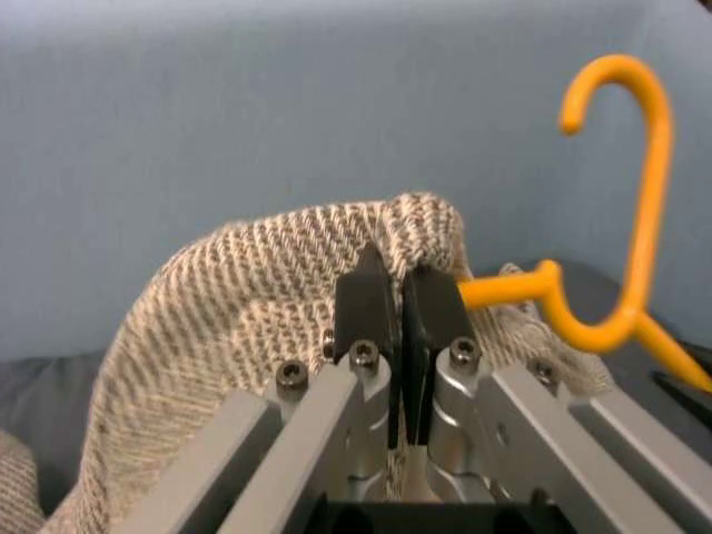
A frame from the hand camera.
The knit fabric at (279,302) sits 142 millimeters from the camera.
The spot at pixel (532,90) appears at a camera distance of 578 millimeters.
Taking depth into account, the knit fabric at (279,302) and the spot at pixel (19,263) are 559 millimeters apart.
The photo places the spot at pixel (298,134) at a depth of 521 millimeters.
